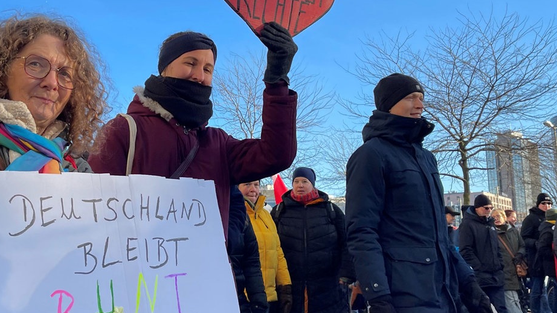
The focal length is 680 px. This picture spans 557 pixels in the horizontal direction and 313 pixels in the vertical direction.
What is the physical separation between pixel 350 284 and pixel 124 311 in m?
7.25

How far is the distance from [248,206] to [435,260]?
268cm

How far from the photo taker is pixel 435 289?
360 cm

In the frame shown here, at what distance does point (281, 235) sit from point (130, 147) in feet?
12.5

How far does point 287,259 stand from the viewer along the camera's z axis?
6.11 metres

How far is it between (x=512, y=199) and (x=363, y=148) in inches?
1196

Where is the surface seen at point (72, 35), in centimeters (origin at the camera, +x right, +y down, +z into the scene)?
(-60, -35, 193)

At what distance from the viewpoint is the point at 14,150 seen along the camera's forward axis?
1.64 m

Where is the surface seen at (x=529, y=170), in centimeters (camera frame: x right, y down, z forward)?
(776, 44, 2159)

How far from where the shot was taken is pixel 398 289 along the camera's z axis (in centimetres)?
357

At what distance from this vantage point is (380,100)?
13.7 feet

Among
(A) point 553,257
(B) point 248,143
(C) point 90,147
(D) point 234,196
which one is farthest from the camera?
(A) point 553,257

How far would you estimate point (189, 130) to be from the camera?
274cm

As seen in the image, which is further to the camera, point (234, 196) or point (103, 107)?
point (234, 196)

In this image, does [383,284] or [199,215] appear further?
[383,284]

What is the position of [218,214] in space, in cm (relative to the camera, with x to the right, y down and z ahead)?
(-20, 20, 227)

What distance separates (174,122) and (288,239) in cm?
364

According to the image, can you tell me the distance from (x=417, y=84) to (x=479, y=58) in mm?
15127

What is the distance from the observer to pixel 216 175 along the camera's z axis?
275cm

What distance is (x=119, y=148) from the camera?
2575 millimetres

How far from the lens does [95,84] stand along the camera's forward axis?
6.69 ft

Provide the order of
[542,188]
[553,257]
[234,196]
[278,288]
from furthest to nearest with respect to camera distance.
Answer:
[542,188] → [553,257] → [278,288] → [234,196]

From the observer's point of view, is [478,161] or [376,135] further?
[478,161]
